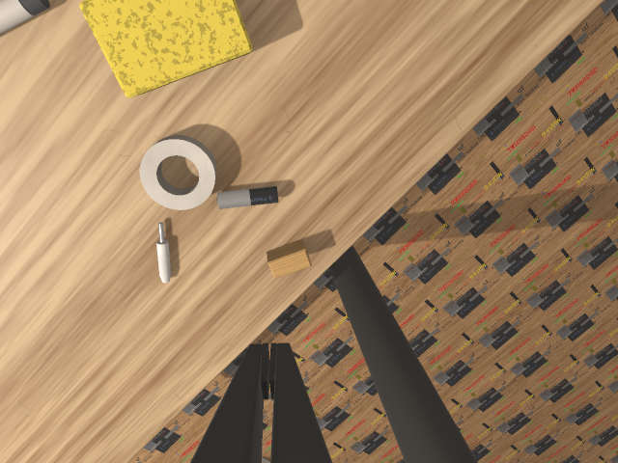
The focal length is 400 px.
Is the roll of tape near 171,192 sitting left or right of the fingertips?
left
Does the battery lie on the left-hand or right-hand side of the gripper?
left
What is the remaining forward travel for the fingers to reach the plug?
approx. 17.5 centimeters
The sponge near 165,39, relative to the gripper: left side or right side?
left
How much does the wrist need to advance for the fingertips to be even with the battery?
approx. 19.3 centimeters
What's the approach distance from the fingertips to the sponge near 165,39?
approx. 20.1 centimeters
